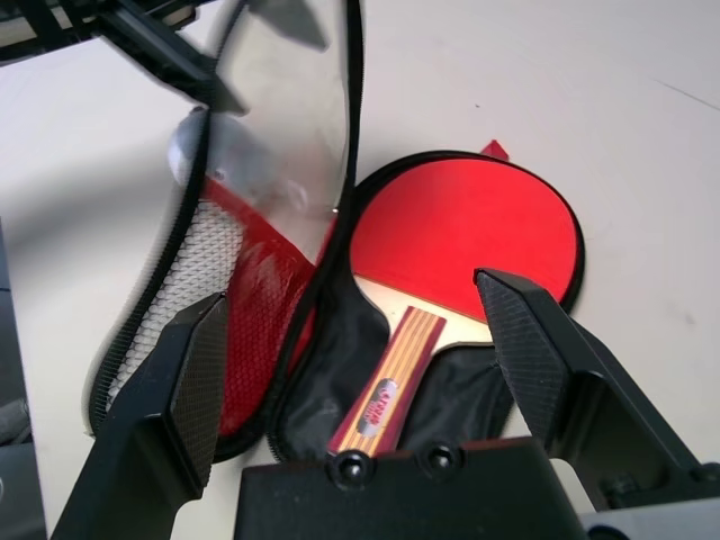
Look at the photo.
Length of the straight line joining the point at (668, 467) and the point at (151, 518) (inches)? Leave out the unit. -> 3.3
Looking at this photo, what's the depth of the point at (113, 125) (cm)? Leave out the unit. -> 39.6
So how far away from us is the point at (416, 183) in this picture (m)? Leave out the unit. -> 0.318
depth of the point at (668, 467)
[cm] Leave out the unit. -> 6.6
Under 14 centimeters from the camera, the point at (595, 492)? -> Yes.
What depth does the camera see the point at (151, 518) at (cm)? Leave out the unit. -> 7.7
